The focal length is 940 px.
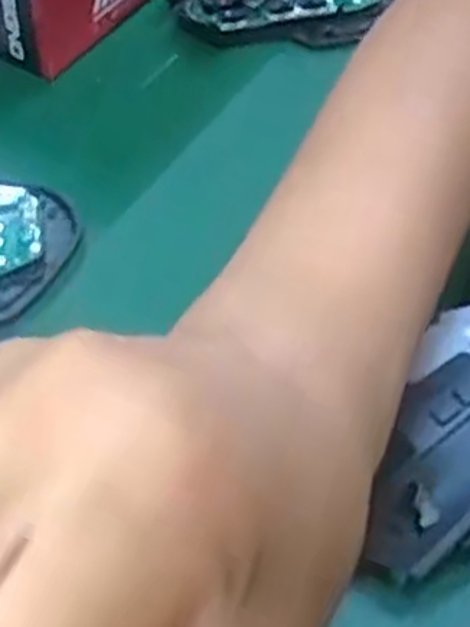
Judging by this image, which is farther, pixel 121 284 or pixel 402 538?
pixel 121 284

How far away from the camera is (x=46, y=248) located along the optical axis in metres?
0.36

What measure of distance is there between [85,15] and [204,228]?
0.12 m

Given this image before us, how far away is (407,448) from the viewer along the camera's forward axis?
0.940 feet

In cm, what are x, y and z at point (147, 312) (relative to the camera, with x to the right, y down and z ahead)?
(-3.8, -0.2, 41.8)

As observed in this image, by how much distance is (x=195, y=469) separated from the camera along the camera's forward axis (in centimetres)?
13.0

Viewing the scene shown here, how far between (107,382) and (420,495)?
0.17m

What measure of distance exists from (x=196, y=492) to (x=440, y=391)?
7.03 inches

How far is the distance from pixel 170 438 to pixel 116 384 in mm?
13

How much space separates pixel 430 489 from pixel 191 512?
0.571 feet

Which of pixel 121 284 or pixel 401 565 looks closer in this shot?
pixel 401 565

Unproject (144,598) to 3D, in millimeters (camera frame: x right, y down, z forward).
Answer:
(-11, 34, 122)

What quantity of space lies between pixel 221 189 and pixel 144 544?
12.52 inches

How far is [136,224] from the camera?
418 millimetres

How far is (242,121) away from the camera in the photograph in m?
0.43

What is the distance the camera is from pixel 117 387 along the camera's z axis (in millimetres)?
138

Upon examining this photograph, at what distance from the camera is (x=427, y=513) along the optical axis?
288 millimetres

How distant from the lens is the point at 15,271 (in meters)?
0.35

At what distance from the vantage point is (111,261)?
1.353 ft

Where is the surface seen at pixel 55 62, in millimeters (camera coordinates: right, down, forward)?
(-84, -117, 427)

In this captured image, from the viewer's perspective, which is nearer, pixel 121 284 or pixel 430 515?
pixel 430 515
